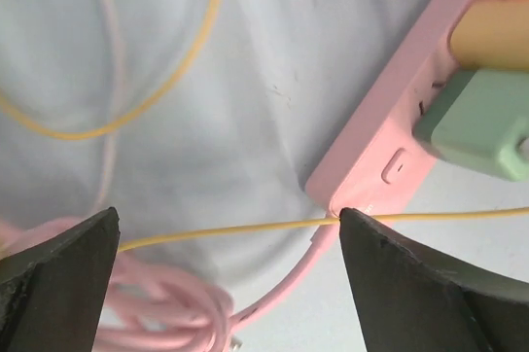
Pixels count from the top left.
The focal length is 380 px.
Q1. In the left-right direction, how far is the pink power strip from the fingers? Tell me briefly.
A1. Approximately 7.7 centimetres right.

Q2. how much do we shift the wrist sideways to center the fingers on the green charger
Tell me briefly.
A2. 11.1 centimetres right.

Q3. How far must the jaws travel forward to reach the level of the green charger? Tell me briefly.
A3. 3.4 centimetres from the fingertips.

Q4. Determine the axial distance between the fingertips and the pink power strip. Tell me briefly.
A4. 3.9 centimetres from the fingertips.

